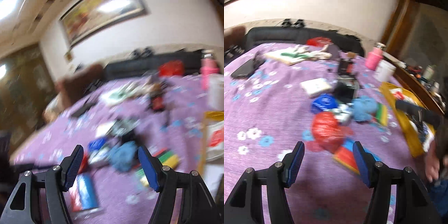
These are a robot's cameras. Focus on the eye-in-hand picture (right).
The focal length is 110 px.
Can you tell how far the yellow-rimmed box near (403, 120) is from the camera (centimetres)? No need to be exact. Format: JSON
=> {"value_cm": 28}
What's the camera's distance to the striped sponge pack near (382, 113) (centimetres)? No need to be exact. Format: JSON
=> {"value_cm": 27}
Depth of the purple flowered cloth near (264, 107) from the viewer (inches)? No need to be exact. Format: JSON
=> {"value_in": 7}
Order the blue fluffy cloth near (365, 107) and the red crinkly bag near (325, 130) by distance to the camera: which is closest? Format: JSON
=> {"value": "red crinkly bag"}
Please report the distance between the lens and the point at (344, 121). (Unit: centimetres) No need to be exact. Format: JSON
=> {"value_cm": 19}
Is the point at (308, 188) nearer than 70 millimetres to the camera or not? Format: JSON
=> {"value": false}
